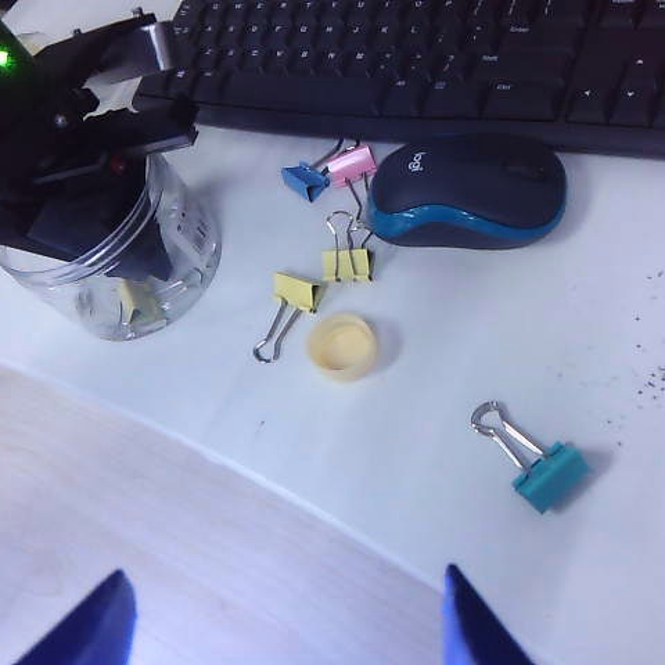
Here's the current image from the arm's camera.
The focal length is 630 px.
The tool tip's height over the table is 165 mm.
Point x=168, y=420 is 0 mm above the table.
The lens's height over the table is 259 mm.
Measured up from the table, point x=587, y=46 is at 24 mm.
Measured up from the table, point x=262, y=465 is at 0 mm.
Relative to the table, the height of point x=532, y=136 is 15 mm.
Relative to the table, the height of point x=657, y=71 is 23 mm.
